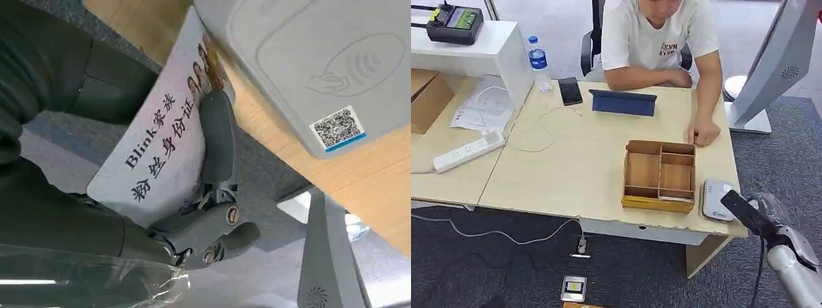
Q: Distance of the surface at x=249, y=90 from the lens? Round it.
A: 17 cm.
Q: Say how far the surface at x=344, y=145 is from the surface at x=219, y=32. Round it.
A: 10 cm.
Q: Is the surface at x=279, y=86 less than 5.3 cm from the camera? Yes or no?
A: No.
